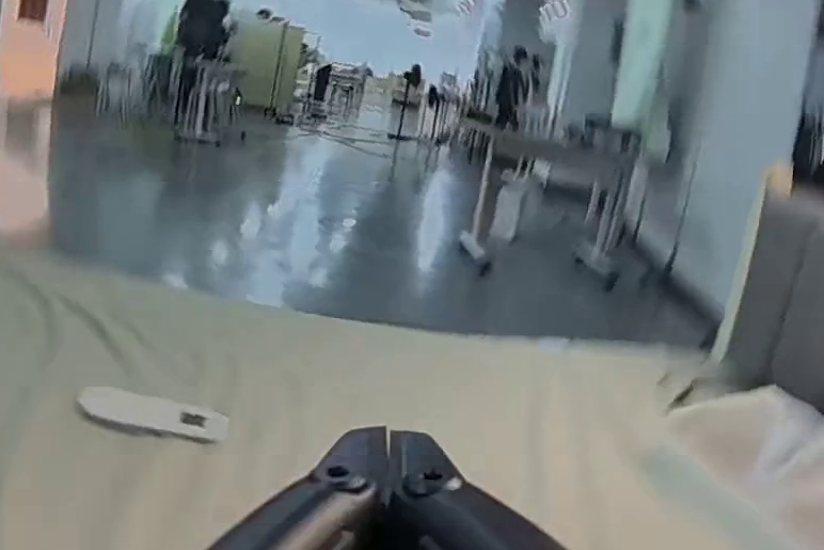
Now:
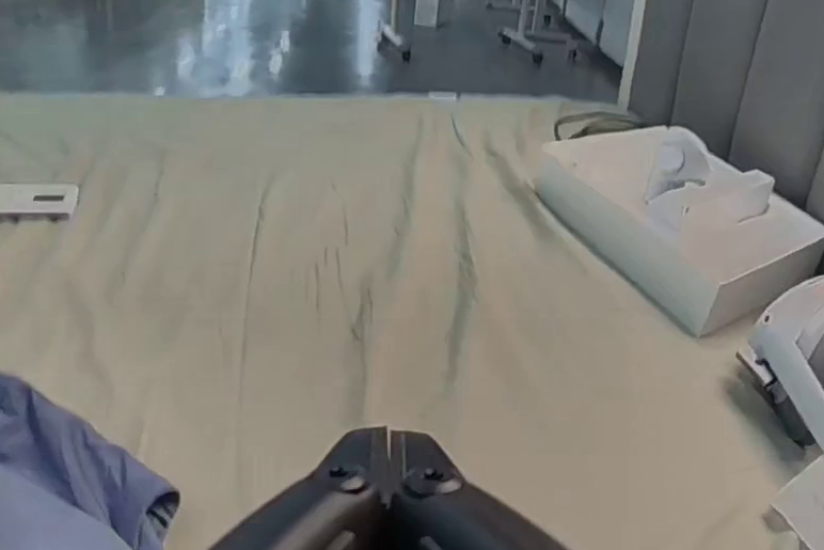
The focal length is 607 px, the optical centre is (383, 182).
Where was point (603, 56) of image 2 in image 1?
[673, 285]
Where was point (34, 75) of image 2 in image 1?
[108, 218]
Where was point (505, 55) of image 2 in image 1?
[578, 276]
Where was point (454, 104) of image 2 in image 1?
[564, 353]
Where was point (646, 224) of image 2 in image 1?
[757, 500]
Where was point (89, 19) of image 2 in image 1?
[169, 175]
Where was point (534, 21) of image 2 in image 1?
[608, 243]
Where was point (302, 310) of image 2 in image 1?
out of view
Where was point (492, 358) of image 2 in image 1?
out of view
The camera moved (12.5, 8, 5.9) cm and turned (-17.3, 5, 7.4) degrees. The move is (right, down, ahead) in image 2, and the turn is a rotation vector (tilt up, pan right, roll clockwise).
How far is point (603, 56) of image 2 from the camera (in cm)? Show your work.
Same point in image 1: (673, 285)
Lens distortion: too large to triangulate
Estimated depth ≈ 356.8 cm
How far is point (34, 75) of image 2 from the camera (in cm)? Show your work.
Same point in image 1: (108, 218)
Lens distortion: too large to triangulate
Estimated depth ≈ 273.9 cm
